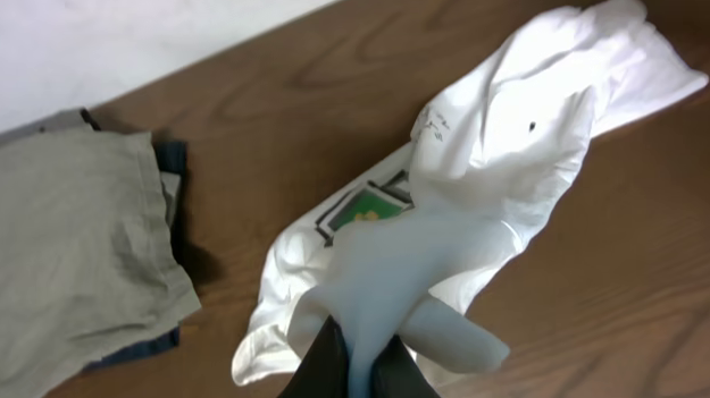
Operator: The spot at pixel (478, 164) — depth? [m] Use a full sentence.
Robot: From the lens, the spot at pixel (478, 164) is about 0.395 m away.
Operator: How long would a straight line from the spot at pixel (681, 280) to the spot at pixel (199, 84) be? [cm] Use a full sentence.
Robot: A string stretched from the spot at pixel (681, 280) to the spot at pixel (199, 84) would measure 60.5 cm.
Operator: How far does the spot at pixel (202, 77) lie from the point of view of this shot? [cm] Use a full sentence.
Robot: Relative to the camera, the spot at pixel (202, 77) sits at a depth of 51.4 cm.
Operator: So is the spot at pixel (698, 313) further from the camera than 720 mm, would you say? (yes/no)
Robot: no
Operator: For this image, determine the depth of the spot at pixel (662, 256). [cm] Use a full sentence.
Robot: The spot at pixel (662, 256) appears at a camera distance of 36.0 cm.
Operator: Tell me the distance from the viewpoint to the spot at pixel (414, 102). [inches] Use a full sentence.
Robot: In this image, the depth of the spot at pixel (414, 102) is roughly 18.0 in.
